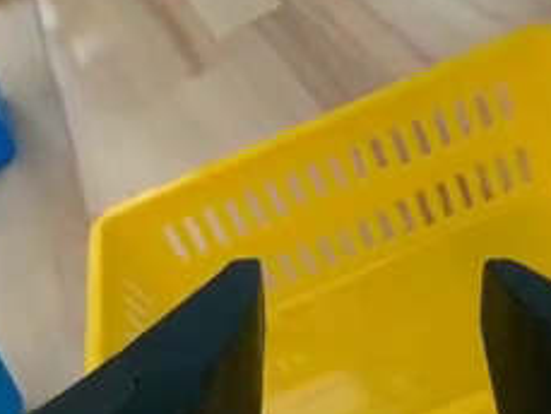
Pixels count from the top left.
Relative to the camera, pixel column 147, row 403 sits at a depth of 67 mm.
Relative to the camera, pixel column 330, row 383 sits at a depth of 238 mm.
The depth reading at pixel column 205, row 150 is 354 mm.
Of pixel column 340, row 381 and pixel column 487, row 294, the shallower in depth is pixel column 487, row 294.
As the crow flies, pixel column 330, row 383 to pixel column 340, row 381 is 3 mm.
